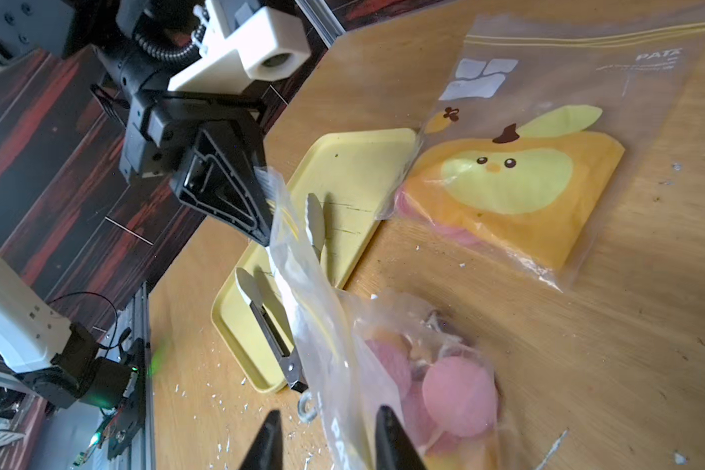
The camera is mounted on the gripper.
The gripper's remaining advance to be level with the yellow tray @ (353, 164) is 369 millimetres.
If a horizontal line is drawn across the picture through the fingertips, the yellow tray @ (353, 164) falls above it.
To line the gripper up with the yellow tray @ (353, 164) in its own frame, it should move 39 millimetres right and 34 millimetres down.
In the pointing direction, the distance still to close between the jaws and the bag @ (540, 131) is 188 millimetres.
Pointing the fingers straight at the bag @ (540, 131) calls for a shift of 157 millimetres right and 41 millimetres up.
